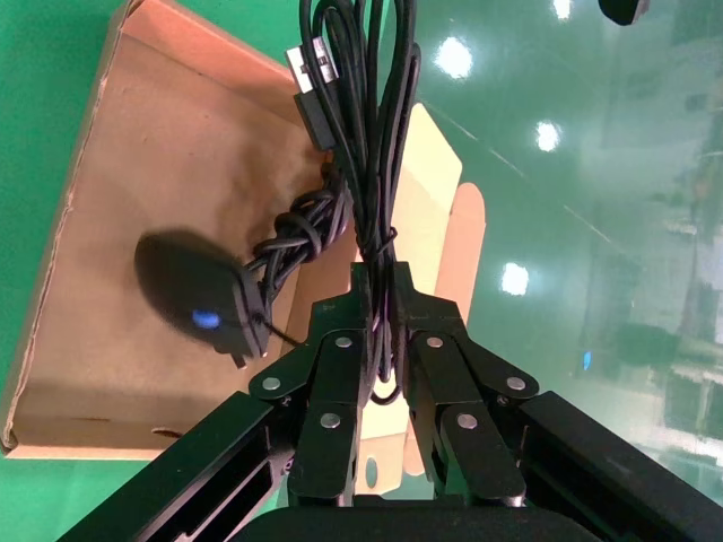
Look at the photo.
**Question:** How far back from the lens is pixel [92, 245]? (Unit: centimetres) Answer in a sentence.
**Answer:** In this image, the depth of pixel [92, 245] is roughly 27.5 cm.

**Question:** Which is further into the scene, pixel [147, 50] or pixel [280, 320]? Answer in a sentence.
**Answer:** When pixel [147, 50] and pixel [280, 320] are compared by camera distance, the farther is pixel [280, 320].

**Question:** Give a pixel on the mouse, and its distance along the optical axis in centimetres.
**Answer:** [192, 296], 31.1 cm

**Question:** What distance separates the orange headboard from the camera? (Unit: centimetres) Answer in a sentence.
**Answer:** This photo doesn't show any orange headboard.

